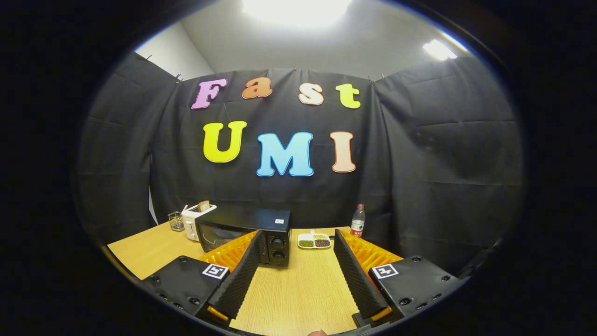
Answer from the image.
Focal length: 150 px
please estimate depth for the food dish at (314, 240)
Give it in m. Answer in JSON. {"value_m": 0.63}
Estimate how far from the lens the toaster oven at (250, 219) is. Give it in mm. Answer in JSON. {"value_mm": 516}
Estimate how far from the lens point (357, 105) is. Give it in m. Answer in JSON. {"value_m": 1.09}
